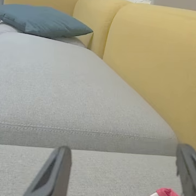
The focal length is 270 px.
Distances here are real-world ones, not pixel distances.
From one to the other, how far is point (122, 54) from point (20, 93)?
77.1 cm

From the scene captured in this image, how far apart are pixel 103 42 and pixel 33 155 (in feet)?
4.53

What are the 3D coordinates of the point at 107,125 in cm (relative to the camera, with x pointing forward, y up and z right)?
(65.2, -6.7, 2.4)

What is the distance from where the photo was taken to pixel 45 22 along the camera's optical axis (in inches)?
65.19

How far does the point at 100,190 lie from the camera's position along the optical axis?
345mm

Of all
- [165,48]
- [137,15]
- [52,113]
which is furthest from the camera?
[137,15]

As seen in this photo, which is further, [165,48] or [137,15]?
[137,15]

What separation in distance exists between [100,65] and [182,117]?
0.54 meters

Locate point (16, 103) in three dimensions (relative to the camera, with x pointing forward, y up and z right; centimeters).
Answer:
(62.6, -1.4, -18.4)

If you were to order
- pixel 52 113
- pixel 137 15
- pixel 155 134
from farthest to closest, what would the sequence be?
pixel 137 15 → pixel 155 134 → pixel 52 113

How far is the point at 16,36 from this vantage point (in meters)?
1.40

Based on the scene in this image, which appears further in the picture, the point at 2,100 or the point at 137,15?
the point at 137,15

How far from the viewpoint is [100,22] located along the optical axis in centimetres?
176.5

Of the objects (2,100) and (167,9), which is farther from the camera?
(167,9)

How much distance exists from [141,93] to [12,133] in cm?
62.8

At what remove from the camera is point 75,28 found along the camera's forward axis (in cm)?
176.1

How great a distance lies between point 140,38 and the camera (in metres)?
1.18

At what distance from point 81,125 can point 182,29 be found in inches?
20.49

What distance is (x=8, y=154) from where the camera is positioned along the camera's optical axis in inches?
15.81

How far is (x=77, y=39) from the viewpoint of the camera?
6.394 ft

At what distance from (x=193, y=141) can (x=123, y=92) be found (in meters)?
0.29

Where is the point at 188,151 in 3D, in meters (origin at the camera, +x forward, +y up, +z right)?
(0.094, -0.020, 0.033)

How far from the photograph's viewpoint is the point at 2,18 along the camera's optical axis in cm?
173.1
